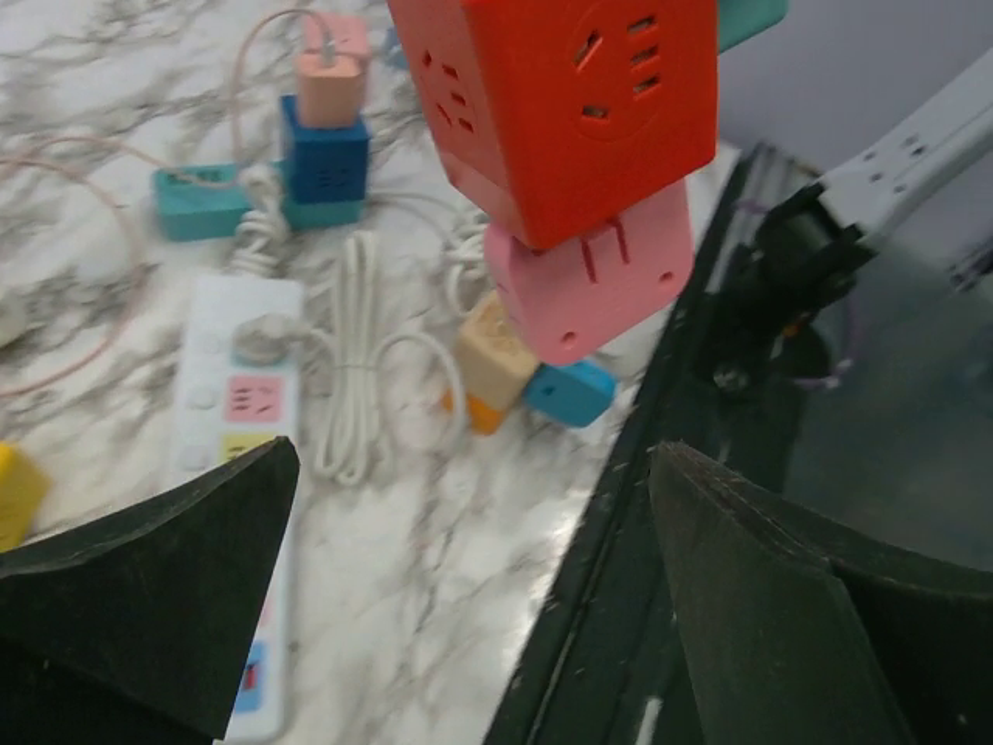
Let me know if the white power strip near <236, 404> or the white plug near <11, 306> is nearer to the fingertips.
It's the white power strip.
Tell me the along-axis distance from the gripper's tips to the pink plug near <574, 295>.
About 5.9cm.
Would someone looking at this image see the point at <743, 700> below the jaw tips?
Yes.
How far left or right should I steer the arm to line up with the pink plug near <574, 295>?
Close to 2.9cm right.
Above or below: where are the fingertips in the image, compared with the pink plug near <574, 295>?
In the image, the fingertips are below the pink plug near <574, 295>.
